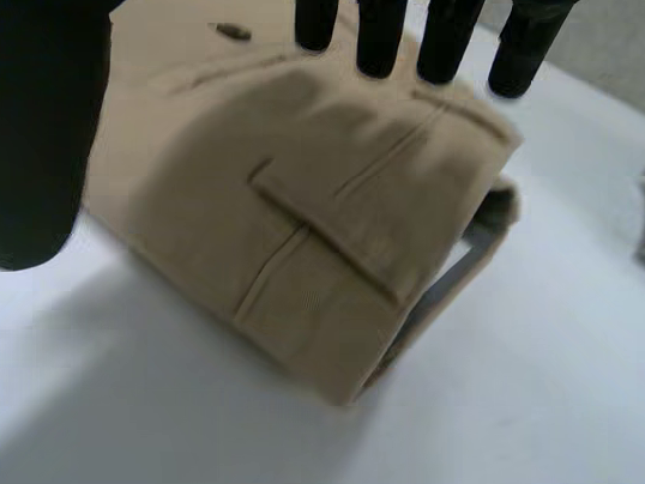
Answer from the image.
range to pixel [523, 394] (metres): 0.179
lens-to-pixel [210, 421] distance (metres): 0.128
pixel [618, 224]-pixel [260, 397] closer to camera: pixel [260, 397]
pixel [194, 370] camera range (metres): 0.136
